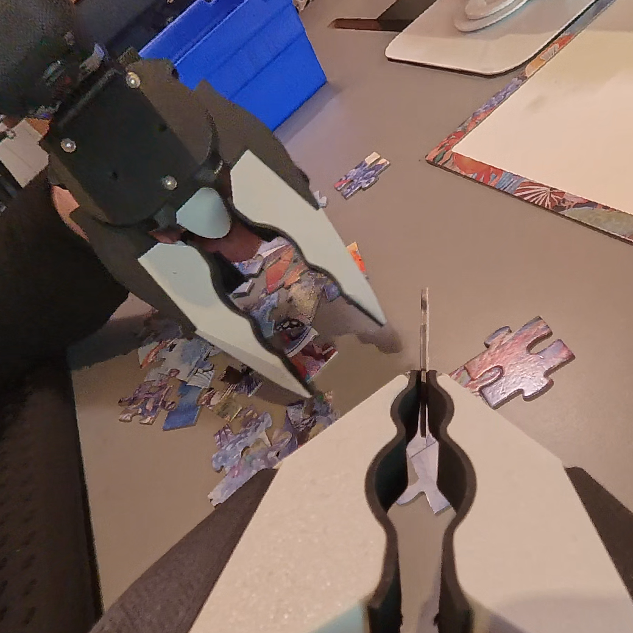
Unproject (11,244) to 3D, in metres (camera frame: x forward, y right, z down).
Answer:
(0.457, -0.223, -0.046)

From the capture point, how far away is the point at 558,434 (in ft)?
0.632

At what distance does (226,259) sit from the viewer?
0.321 metres

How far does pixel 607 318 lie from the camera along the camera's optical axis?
21.7 cm

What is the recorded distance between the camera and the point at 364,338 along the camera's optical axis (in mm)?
314

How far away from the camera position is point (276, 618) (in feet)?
0.205

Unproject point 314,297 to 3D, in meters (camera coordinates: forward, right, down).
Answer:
(0.377, 0.003, -0.011)

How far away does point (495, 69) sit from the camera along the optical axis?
1.407 ft

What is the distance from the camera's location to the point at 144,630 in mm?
65

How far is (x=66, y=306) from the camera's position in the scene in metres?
0.479

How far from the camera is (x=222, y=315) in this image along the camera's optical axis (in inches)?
10.45

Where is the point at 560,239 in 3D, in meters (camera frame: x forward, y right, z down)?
(0.268, 0.138, -0.043)
